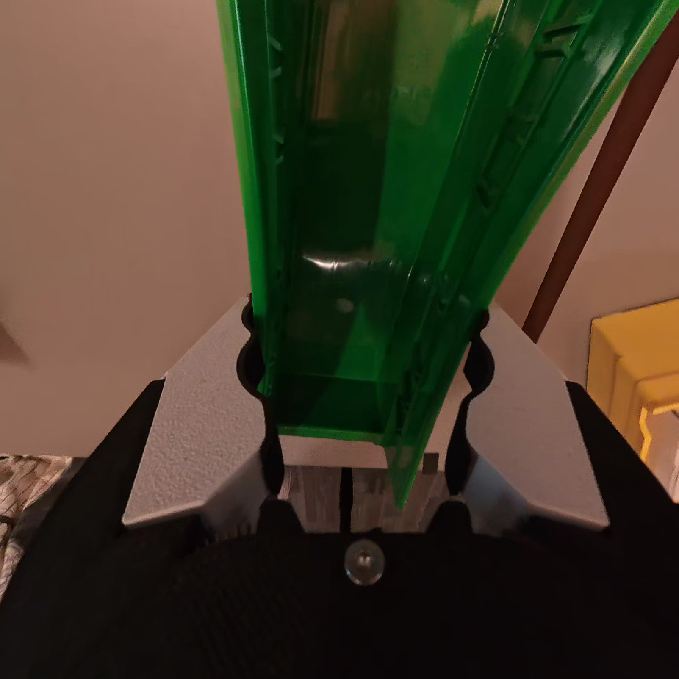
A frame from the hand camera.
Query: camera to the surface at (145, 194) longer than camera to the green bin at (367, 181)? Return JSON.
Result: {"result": true}
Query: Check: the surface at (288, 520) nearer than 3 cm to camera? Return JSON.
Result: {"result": false}
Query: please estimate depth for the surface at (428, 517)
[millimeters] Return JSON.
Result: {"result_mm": 1602}
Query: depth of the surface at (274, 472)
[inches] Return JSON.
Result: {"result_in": 3}
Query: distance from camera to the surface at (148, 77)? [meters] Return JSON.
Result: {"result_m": 0.19}
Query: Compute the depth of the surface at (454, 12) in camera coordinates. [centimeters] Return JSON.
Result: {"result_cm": 14}
